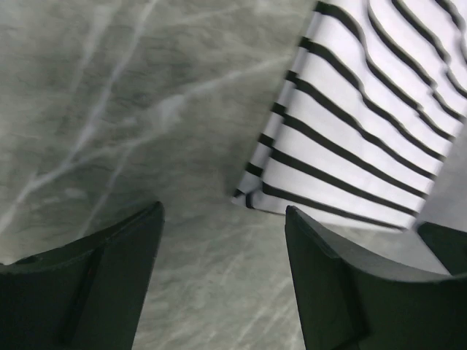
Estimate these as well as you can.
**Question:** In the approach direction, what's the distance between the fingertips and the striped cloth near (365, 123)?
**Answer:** Around 6.6 cm

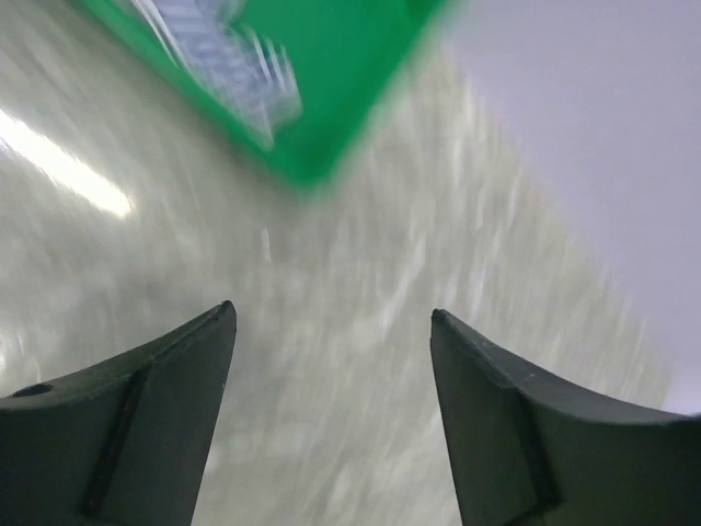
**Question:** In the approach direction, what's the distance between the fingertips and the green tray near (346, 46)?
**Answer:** Around 31.2 cm

